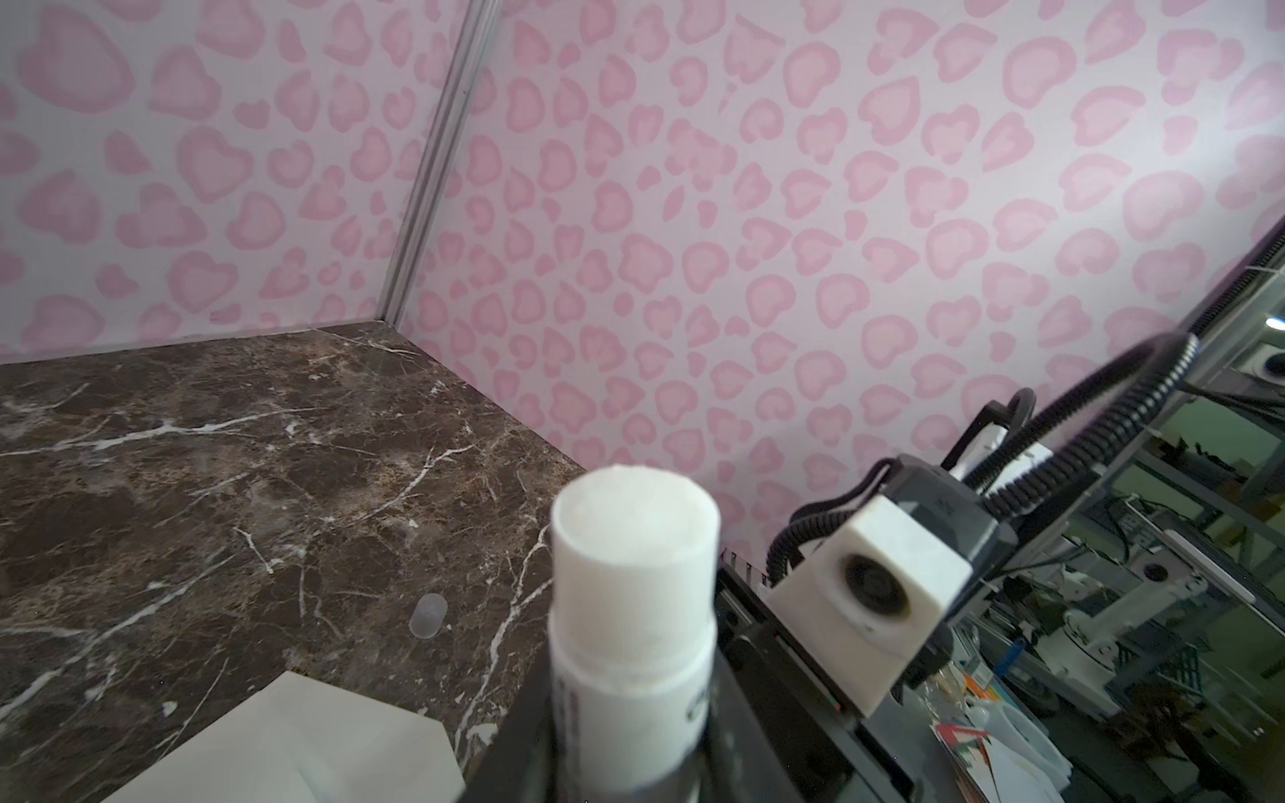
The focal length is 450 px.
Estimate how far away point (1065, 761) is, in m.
0.68
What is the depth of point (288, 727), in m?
0.30
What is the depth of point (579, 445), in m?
0.81
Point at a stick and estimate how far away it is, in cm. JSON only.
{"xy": [632, 591], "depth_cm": 5.6}
